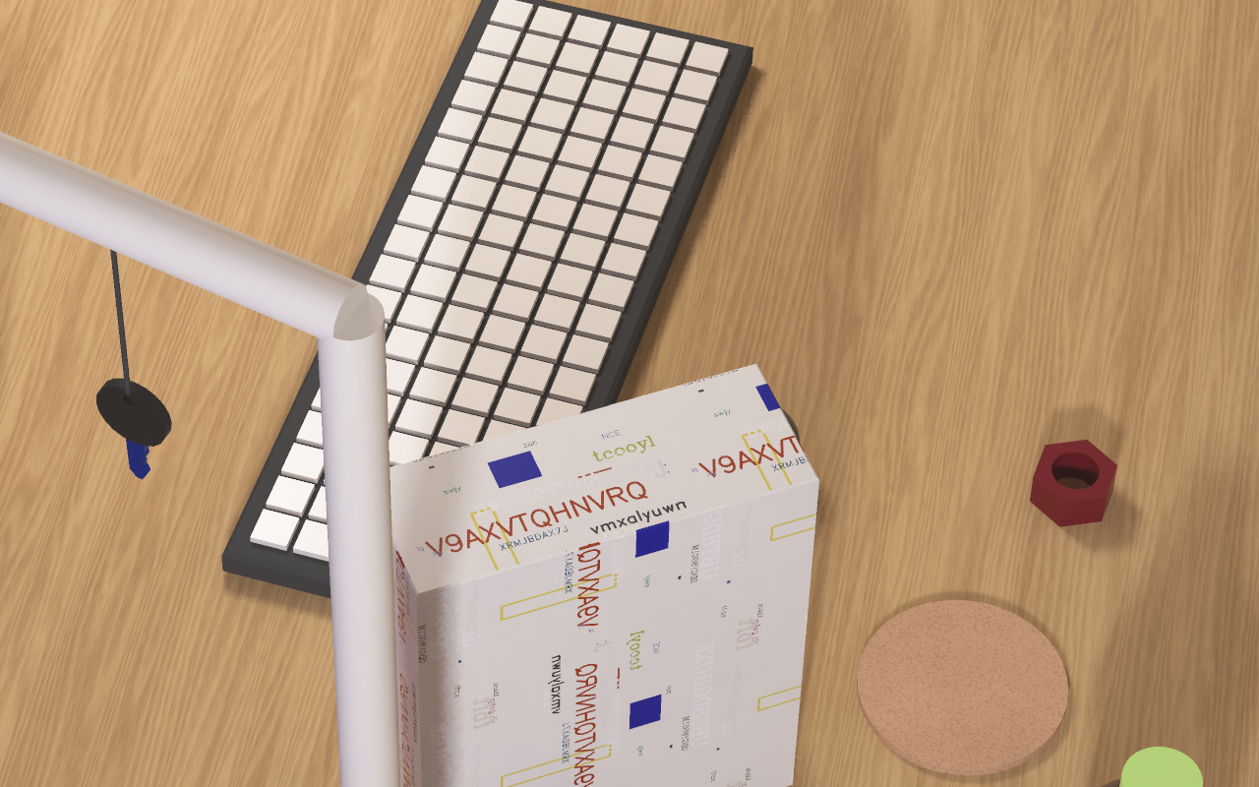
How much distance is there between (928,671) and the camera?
1.75 meters

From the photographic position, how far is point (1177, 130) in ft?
6.42

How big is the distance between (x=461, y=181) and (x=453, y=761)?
0.38 meters

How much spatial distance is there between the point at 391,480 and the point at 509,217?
354mm

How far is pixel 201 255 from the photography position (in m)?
1.24

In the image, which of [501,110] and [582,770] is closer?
[582,770]

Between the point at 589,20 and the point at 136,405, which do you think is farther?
the point at 589,20

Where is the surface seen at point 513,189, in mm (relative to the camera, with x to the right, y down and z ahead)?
(-52, -92, 1900)

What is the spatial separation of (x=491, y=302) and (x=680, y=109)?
0.14 metres

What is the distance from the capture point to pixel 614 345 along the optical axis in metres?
1.84

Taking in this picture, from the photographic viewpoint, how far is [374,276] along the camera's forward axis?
186.4cm

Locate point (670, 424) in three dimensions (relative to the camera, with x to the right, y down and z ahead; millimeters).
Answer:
(15, 12, 1579)

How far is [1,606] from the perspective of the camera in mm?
1763

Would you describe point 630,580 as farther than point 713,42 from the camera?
No

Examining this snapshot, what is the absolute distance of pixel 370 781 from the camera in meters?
1.40

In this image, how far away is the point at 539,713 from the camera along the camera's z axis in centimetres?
160.7

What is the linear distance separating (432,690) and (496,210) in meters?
0.38

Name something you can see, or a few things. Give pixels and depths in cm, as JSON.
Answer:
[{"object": "keyboard", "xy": [513, 248], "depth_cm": 188.0}, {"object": "coaster", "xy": [962, 688], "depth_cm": 174.1}]
